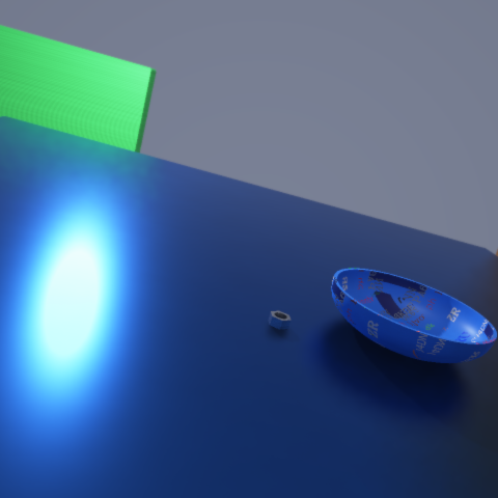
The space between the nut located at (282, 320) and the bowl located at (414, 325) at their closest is 0.045 m.
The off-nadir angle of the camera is 74 deg.
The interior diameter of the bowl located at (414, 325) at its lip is 0.140 m.
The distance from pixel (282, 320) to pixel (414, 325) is 0.159 m.
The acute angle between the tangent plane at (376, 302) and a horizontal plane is 31 deg.
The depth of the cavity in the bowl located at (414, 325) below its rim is 0.033 m.
